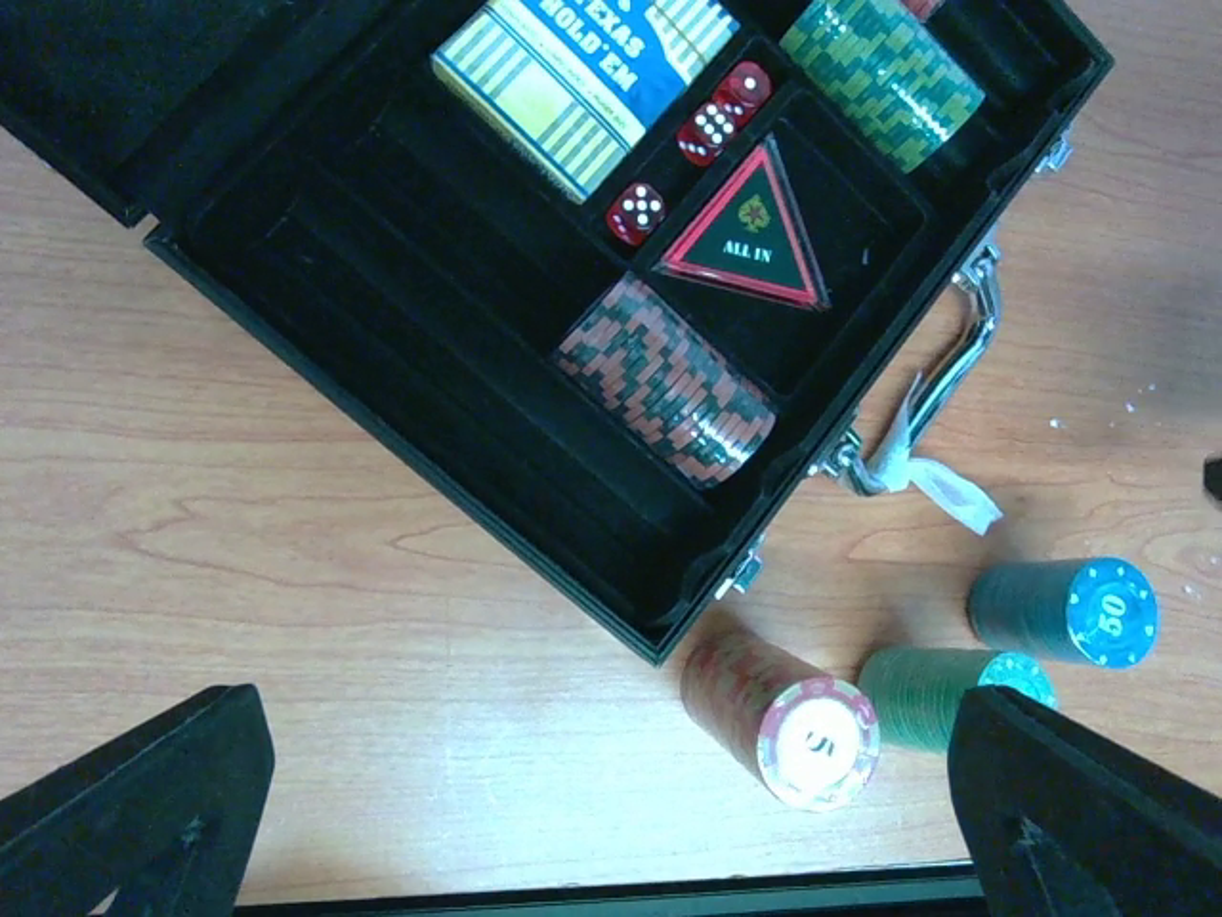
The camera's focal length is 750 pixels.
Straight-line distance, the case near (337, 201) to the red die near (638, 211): 10.1 cm.
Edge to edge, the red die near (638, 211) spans 2.0 cm.
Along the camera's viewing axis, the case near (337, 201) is 24.5 cm out.
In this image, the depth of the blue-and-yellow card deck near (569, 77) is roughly 24.6 cm.
